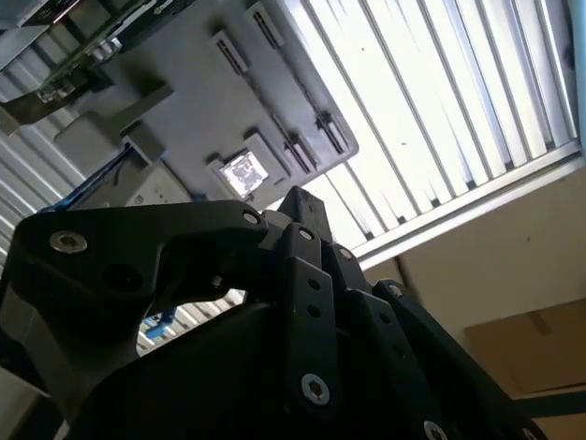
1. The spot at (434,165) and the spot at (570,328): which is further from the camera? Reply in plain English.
The spot at (570,328), it's more distant.
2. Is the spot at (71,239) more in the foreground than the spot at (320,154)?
yes
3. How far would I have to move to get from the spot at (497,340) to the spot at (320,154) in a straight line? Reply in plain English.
Around 63.9 inches.
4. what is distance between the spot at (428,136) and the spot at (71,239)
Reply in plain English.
Close to 13.6 inches.
